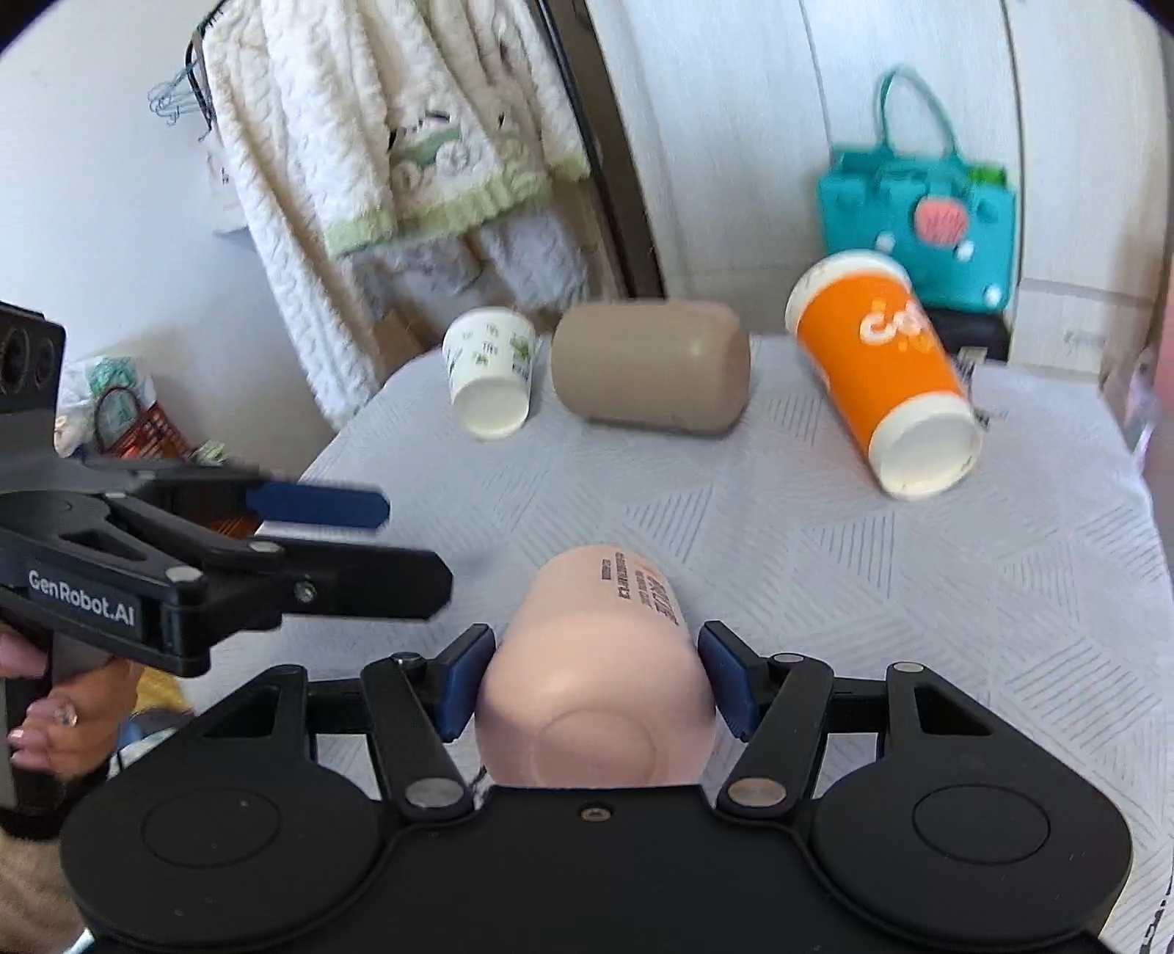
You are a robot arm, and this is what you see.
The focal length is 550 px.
Advising a photographer using on-camera flash on two matching objects: which risks being overexposed, the white floral paper cup near x=490, y=375 or the pale pink cup near x=599, y=683? the pale pink cup
Seen from the reverse side of a transparent slide of this photo, which side of the orange paper cup near x=881, y=368 is the pale pink cup near x=599, y=683 on: right or left? right
Cutting a strip off one side of this photo to lose the orange paper cup near x=881, y=368 but keep the white floral paper cup near x=490, y=375, which side should I cut, left or right? right
Which of the orange paper cup near x=881, y=368 or the pale pink cup near x=599, y=683 would a ball rolled straight from the camera at constant speed take longer to hit, if aimed at each in turn? the orange paper cup
